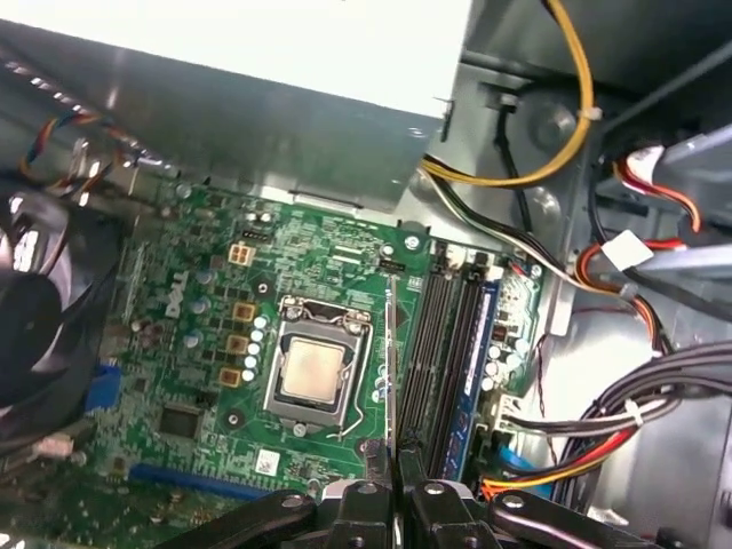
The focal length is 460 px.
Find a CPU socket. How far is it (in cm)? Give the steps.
Position in the image: (324, 337)
Edges: (306, 426), (329, 304)
Apparent size = √((329 - 306)² + (426 - 304)²) = 124 px
Real size ≈ 6.9 cm
Depth = focal length · real size / apparent size = 460 · 6.9 / 124 = 25.6 cm
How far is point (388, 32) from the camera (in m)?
0.12
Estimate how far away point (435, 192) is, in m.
0.27
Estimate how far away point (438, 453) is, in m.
0.25
